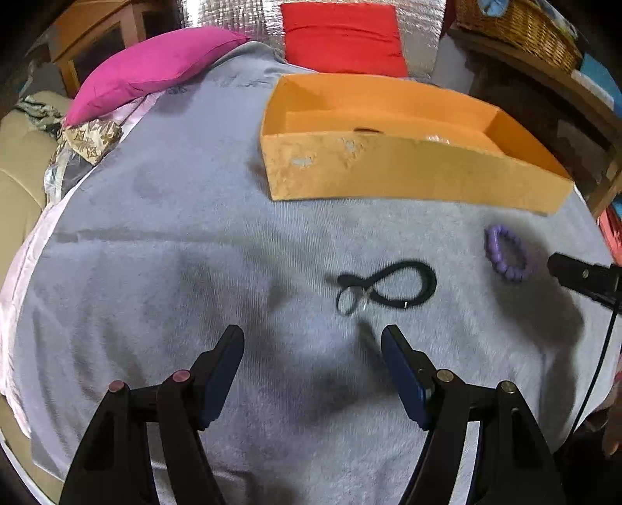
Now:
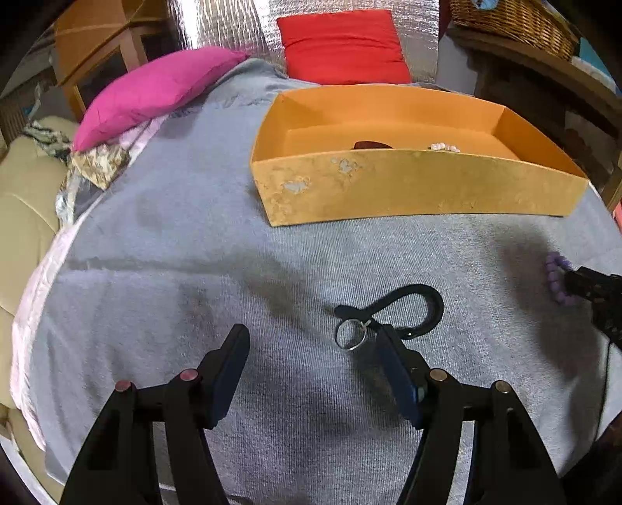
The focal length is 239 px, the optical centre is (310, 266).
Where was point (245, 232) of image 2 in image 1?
[247, 204]
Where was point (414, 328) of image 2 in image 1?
[410, 299]
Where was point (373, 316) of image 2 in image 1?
[372, 286]
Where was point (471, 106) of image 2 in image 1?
[465, 104]
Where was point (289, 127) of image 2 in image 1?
[289, 109]
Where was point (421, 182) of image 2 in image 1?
[419, 168]
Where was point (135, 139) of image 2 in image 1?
[129, 114]
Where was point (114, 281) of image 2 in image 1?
[108, 252]
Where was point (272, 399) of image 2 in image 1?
[276, 364]
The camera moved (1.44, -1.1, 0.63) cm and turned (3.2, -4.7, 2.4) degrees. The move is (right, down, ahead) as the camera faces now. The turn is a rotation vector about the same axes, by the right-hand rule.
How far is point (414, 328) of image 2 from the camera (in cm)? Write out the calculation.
In image 1: (410, 299)
Lens distortion: too large to triangulate
Estimated depth ≈ 13.0 cm
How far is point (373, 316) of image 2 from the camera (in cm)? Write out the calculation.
In image 1: (372, 286)
Lens distortion: small
Corrected for the turn = (372, 286) rotated by (-3.2, 4.7, -2.4) degrees = (395, 297)
Disparity in x = 395 - 373 = 22 px
Pixels from centre = 395 - 310 = 85 px
Depth = (focal length * move right - pixels from centre * move ahead) / disparity = (239 * 1.44 - 85 * 0.63) / 22 = (344.16 - 53.55) / 22 = 290.61 / 22 = 13.2 cm
